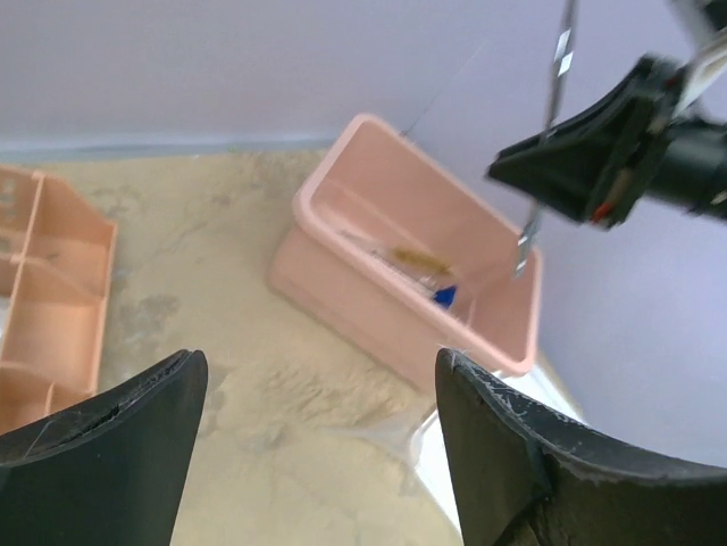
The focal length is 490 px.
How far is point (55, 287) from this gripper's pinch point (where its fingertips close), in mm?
321

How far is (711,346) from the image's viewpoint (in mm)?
621

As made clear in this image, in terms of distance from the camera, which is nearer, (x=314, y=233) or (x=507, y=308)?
(x=314, y=233)

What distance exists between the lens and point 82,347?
15.22 inches

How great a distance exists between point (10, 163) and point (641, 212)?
73.2cm

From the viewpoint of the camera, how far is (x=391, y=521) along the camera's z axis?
48.6cm

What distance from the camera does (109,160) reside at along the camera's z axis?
0.52m

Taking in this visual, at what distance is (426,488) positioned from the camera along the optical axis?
52.4cm

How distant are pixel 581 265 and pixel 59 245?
66.1 cm

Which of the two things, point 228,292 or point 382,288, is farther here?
point 228,292

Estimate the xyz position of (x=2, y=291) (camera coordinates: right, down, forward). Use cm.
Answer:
(-27.0, 1.4, 35.2)

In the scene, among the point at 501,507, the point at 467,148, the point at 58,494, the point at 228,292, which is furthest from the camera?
the point at 467,148

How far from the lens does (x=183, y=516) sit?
389 mm

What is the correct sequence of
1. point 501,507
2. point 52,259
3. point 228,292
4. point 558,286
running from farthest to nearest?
point 558,286, point 228,292, point 52,259, point 501,507

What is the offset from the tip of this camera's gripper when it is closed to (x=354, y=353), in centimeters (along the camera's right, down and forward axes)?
(0.3, 6.7, 42.0)

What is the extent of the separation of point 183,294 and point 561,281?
21.46 inches

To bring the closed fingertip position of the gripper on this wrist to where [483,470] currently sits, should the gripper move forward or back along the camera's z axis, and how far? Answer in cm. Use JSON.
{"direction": "back", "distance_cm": 4.8}

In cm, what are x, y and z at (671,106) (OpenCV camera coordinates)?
(17.3, -9.3, 27.9)

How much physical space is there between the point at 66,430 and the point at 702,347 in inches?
28.80

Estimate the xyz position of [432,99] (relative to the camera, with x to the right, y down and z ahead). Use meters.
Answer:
(0.116, -0.294, 0.836)

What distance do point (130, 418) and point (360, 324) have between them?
0.43 meters

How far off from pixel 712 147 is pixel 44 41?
50.2 centimetres

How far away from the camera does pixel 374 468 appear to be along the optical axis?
1.659 feet

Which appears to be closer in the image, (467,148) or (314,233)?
(314,233)

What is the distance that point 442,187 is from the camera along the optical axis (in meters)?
0.60

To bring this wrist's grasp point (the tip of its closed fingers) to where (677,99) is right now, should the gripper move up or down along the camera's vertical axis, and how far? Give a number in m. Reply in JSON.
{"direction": "up", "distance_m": 0.123}

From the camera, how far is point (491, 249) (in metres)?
0.63
